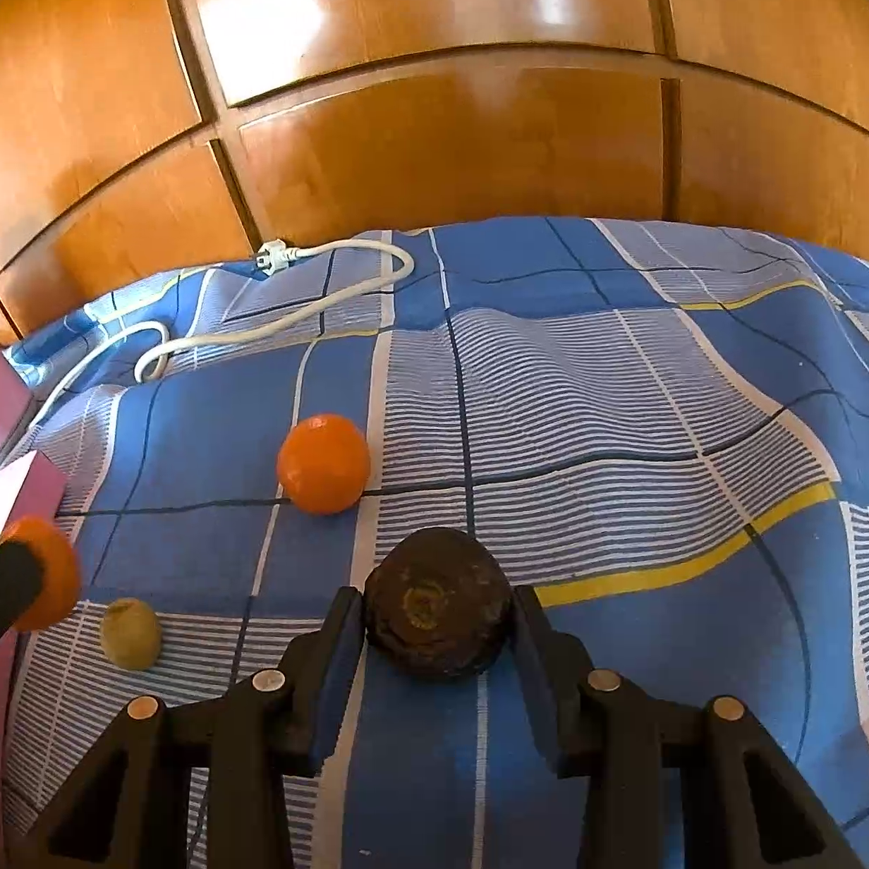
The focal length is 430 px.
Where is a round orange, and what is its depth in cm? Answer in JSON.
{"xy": [324, 456], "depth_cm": 14.7}
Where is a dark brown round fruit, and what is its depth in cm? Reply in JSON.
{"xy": [437, 599], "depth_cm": 10.6}
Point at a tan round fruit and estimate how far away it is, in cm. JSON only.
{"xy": [128, 630], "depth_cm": 11.7}
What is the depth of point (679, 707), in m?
0.069
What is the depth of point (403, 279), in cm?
26.1
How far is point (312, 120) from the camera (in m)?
0.256
